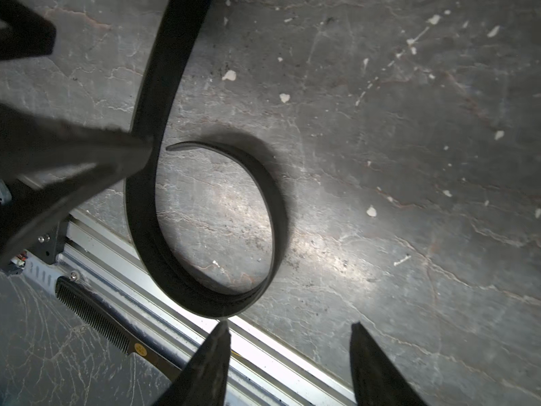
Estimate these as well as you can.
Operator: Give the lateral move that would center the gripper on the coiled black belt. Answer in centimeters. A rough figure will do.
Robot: Probably 9 cm left.
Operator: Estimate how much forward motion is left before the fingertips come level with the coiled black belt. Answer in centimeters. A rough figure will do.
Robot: About 16 cm.
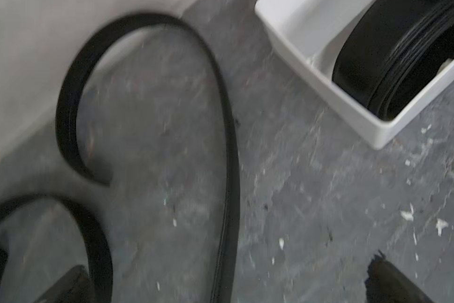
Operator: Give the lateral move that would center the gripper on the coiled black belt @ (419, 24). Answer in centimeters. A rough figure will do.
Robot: Probably 12 cm right.
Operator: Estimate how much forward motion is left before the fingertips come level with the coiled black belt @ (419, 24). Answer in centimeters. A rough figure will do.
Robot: About 14 cm.
